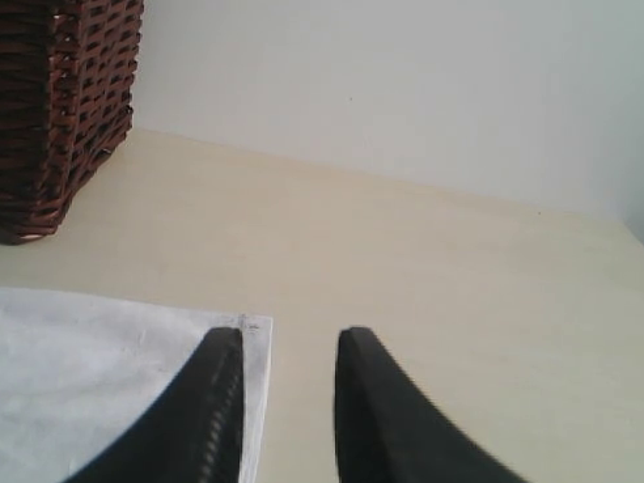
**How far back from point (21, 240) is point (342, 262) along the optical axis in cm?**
8.1 cm.

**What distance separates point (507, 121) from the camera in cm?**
67.1 cm.

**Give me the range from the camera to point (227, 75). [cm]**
63.9 cm.

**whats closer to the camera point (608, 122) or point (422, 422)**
Point (422, 422).

